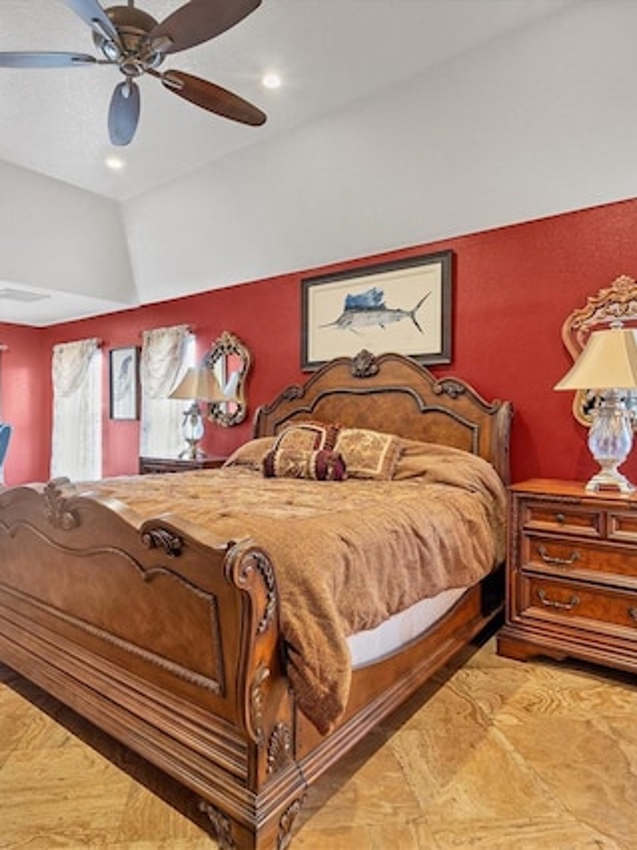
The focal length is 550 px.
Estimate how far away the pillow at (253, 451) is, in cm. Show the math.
Opposite edges: (224, 466), (275, 437)
Actual size ≈ 42.1 cm
Size in pixels = √((275 − 224)² + (466 − 437)²) = 59 px
Depth = focal length × actual size / size in pixels = 550 × 42.1 / 59 = 392.5 cm
